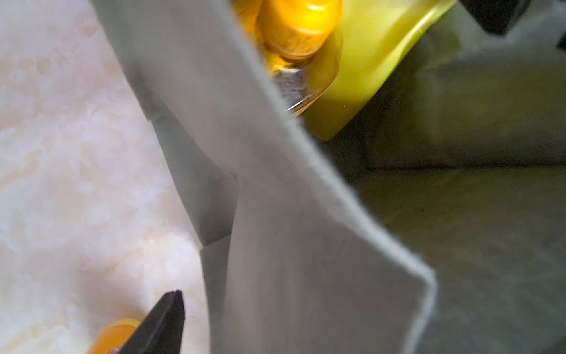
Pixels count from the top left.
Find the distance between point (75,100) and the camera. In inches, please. 10.4 in
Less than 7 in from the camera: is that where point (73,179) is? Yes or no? no
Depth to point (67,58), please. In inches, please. 10.4 in
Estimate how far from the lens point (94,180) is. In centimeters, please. 26.3 cm
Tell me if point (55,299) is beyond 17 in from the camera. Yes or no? no
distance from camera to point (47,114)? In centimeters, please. 25.2 cm
